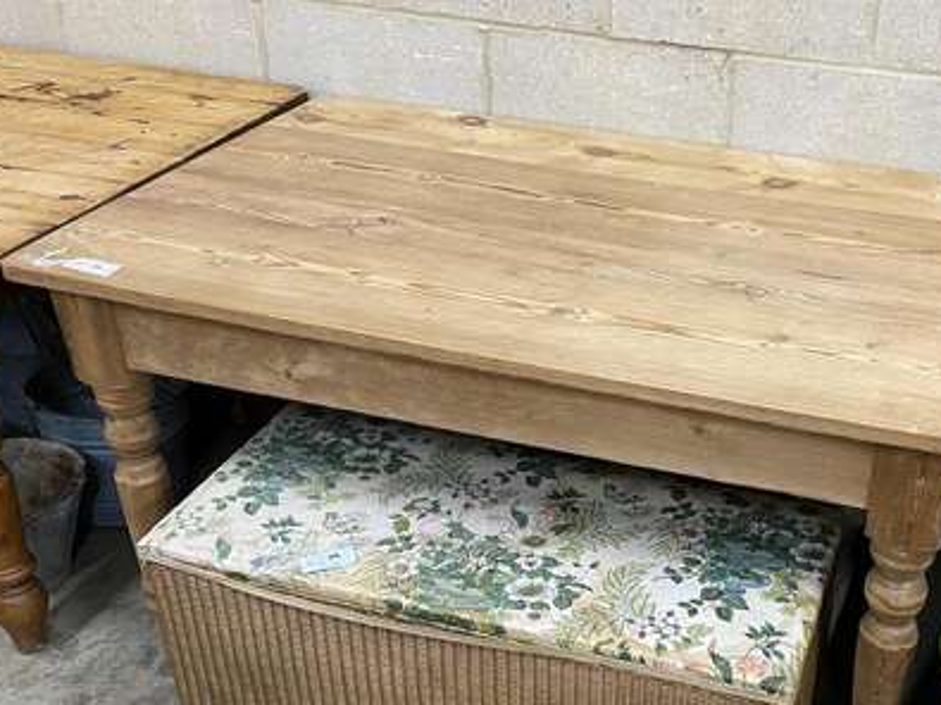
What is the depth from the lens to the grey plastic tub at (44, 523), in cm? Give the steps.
Edge pixels: (11, 437), (54, 590)
Physical size across the line of sight ~ 26.1 cm
Apparent size = sqrt((54 - 11)**2 + (590 - 437)**2) = 159 px
Focal length ~ 1320 px
Depth = focal length * physical size / apparent size = 1320 * 26.1 / 159 = 216.7 cm
